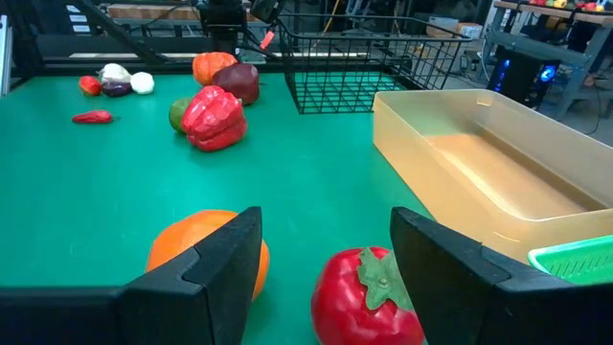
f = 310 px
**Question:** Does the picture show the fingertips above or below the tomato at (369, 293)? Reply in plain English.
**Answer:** In the picture, the fingertips are above the tomato at (369, 293).

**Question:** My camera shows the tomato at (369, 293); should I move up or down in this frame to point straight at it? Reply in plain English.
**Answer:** Go down to aim at the tomato at (369, 293).

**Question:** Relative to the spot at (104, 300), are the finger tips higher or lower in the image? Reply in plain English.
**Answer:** The finger tips are higher in the image.

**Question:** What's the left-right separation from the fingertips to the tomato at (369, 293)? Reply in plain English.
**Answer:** Around 2.2 cm right.

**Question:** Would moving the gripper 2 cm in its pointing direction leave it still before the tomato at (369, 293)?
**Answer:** yes

